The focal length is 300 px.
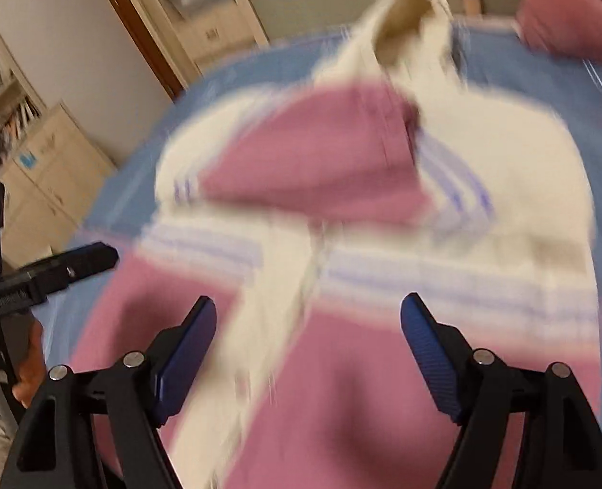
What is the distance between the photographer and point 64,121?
42.19 inches

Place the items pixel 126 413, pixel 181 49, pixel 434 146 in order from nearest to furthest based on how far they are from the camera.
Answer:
pixel 126 413 < pixel 434 146 < pixel 181 49

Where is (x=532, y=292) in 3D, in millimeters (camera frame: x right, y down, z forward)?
(179, 41, 176)

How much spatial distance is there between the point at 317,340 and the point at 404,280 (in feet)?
0.28

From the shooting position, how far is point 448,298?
0.21m

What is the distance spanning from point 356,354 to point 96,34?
251.3 cm

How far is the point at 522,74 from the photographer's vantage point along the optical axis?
1.134 ft

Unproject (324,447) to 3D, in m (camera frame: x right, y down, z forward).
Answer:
(0.016, 0.152, 0.183)

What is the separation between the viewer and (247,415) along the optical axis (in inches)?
8.53

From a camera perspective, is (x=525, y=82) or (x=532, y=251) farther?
(x=525, y=82)

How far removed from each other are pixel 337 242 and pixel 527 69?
0.49m

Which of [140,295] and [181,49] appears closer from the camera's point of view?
[140,295]

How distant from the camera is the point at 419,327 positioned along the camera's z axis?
95 millimetres

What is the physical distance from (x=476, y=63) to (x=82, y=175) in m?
1.72

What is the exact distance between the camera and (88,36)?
1309mm

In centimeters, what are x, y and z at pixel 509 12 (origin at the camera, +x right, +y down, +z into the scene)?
(66.9, -73.0, 53.9)

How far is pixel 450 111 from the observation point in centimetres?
30.8

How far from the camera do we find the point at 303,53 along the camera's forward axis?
0.63m

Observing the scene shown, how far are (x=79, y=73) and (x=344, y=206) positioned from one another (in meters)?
2.24

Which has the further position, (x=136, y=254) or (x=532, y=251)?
(x=136, y=254)

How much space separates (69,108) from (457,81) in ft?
7.22

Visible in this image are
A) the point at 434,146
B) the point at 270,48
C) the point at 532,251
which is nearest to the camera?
the point at 532,251

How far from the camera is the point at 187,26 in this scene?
3.342 ft
